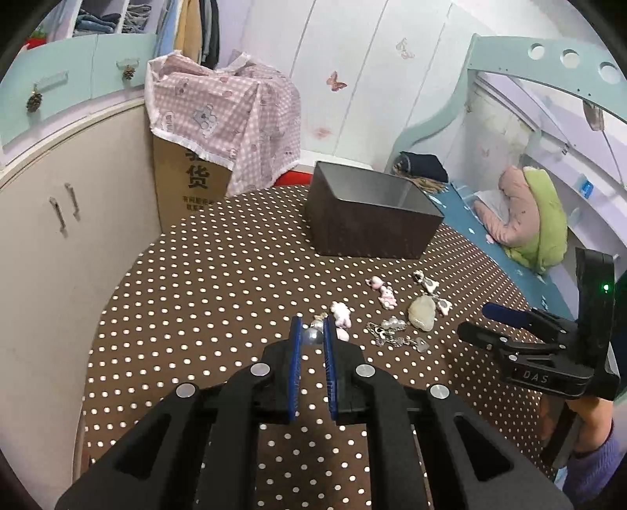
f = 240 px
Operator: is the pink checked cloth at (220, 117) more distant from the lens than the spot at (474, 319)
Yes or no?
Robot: Yes.
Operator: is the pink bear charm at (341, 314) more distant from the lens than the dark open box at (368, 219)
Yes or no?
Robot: No.
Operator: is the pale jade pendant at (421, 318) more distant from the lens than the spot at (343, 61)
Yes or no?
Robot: No.
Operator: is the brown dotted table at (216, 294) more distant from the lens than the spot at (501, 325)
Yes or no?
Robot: No.
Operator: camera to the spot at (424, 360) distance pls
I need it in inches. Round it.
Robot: It's 7 inches away.
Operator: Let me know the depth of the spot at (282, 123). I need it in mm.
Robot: It's 972 millimetres away.
